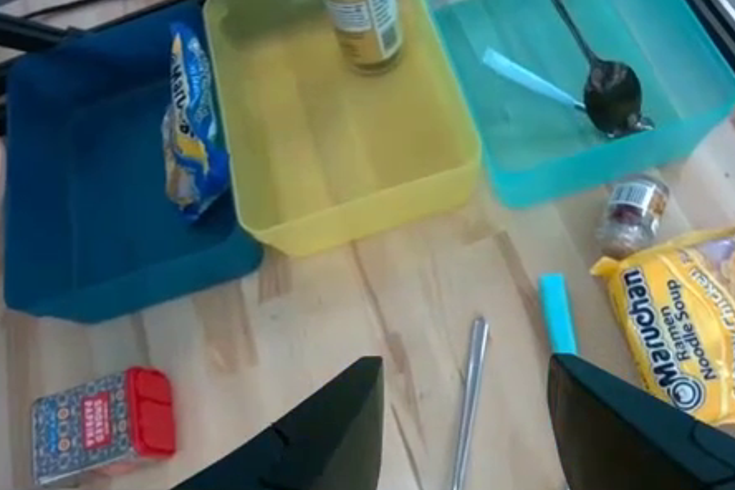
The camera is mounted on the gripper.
Prompt: Is the yellow ramen packet on the gripper's right or left side?
Response: right

Prompt: If we only count the gripper's forward direction, how far is the yellow ramen packet from the fingertips? Roughly is fine.
Response: 21 centimeters

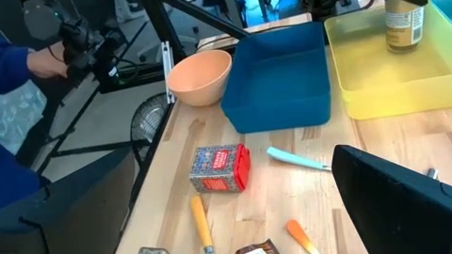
Prompt: Is the yellow tray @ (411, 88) on the gripper's right or left side?
Response: right

Prompt: If we only count the gripper's forward direction, how far is the yellow tray from the fingertips? Roughly is fine.
Response: 31 centimeters

